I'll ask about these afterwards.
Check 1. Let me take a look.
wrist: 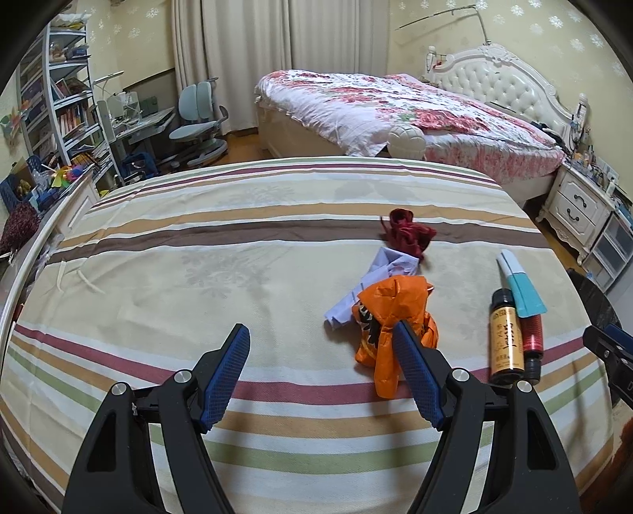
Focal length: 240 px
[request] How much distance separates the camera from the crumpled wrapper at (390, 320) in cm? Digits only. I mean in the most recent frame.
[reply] 12
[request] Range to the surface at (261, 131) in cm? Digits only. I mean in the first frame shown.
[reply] 191
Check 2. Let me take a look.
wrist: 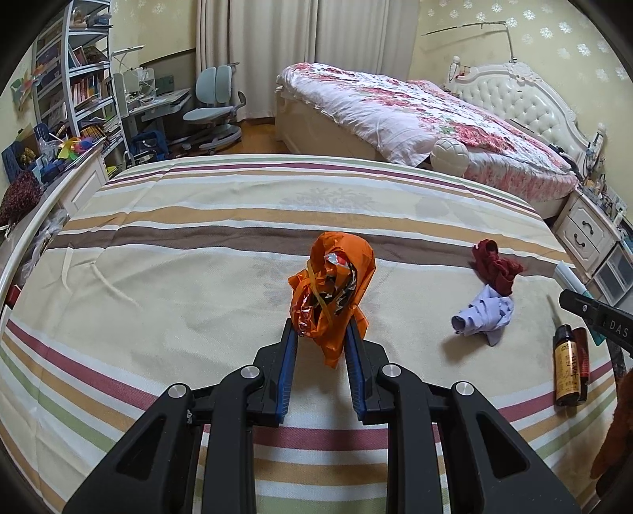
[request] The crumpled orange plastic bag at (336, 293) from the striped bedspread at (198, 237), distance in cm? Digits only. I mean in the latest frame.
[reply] 15
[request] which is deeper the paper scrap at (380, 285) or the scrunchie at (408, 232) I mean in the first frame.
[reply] scrunchie
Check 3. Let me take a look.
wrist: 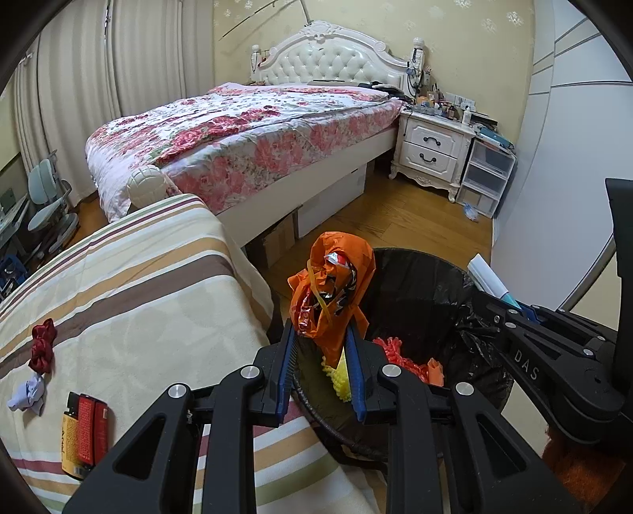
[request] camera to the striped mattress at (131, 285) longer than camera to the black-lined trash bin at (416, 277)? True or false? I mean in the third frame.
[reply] False.
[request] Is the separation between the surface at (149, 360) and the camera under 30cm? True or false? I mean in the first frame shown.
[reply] True.
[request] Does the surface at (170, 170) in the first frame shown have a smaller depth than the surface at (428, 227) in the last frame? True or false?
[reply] False.
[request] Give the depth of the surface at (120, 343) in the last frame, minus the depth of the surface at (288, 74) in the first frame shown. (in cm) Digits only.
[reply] -123
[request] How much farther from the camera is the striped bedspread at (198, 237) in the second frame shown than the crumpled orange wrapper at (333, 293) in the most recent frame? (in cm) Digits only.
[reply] 9
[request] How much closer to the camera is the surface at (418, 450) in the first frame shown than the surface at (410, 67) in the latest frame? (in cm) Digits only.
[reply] 122
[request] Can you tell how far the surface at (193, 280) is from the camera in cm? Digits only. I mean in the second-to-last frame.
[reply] 16
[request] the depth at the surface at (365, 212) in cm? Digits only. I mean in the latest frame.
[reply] 140
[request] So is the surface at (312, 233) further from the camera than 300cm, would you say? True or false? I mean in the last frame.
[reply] False.
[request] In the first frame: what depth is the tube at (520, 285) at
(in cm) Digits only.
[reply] 14
